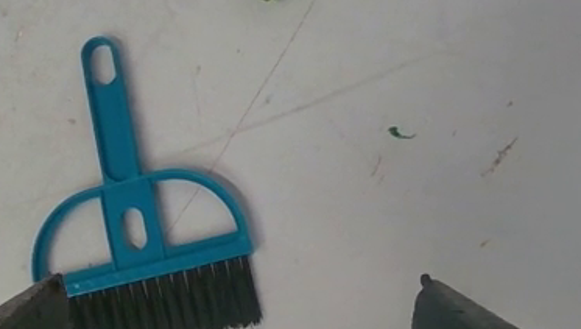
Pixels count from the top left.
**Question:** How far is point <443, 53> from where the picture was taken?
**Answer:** 32.6 cm

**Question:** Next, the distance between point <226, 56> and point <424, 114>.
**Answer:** 10.0 cm

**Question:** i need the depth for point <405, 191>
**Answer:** 31.4 cm

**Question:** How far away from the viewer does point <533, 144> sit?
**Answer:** 31.3 cm

